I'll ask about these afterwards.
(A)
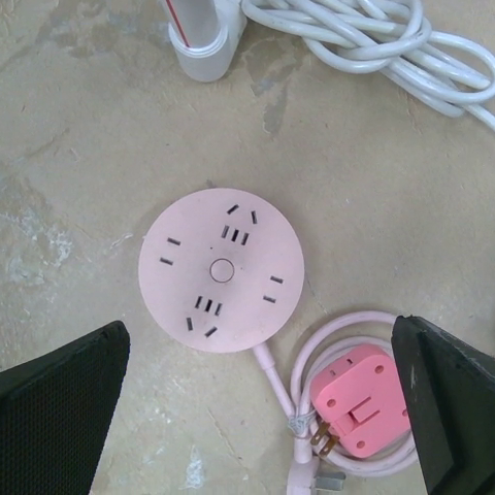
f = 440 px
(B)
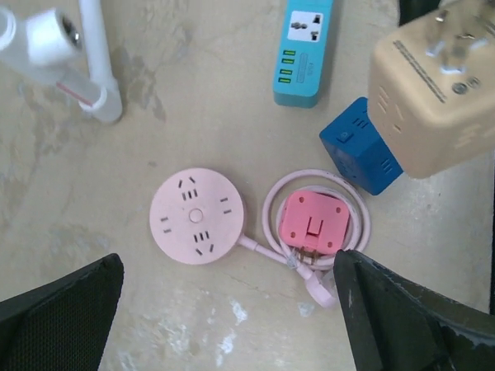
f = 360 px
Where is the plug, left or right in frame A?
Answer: right
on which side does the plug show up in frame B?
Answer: right
